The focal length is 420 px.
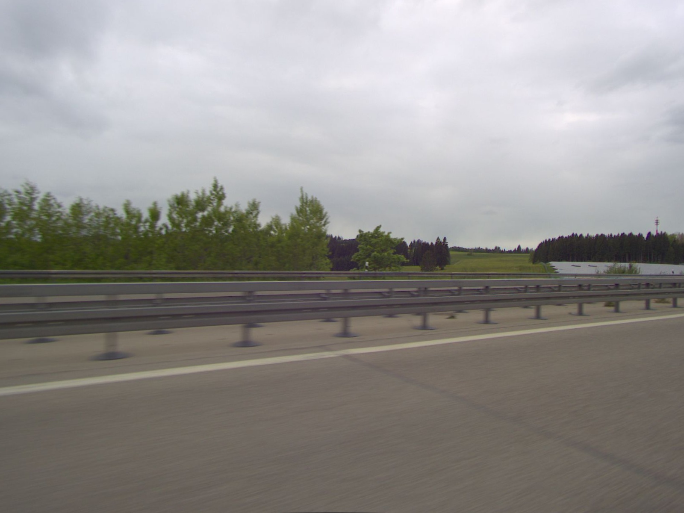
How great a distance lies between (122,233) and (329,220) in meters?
13.4

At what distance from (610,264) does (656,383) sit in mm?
61036

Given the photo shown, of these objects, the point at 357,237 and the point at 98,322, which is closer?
the point at 98,322

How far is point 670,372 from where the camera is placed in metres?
5.88

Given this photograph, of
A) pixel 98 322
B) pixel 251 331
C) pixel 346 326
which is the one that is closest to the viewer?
pixel 98 322

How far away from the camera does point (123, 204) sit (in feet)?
79.9

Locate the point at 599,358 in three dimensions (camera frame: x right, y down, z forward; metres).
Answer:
(3.96, 1.51, 6.54)

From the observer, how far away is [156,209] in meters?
24.9

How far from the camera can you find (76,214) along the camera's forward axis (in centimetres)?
2218

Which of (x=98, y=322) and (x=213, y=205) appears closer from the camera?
(x=98, y=322)

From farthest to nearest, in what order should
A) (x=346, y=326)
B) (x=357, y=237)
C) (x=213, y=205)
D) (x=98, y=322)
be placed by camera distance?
(x=357, y=237) → (x=213, y=205) → (x=346, y=326) → (x=98, y=322)

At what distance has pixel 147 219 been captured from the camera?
25.5 m

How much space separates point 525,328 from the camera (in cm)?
919

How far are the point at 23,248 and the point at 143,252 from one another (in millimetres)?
5850

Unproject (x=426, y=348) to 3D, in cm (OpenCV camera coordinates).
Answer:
(137, 145, 691)

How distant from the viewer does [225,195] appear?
27808 mm

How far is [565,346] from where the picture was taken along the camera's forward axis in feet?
24.3

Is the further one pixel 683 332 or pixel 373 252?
pixel 373 252

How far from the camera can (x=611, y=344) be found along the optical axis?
7.69m

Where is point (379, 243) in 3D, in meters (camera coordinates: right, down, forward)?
(3.55, -1.25, 40.21)

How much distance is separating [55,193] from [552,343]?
2444 centimetres

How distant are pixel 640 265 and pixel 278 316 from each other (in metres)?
59.6

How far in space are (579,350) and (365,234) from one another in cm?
3131
